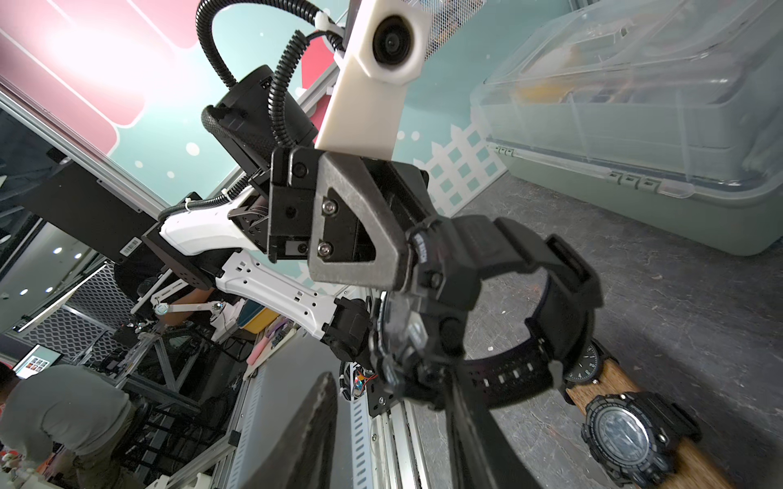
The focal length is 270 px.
If the gripper closed right now aiming at the black watch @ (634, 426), on which side of the gripper, from the camera's view, would the black watch be left behind, right or left? right
To centre the black watch by extending the frame, which side should I extend, right or left? right
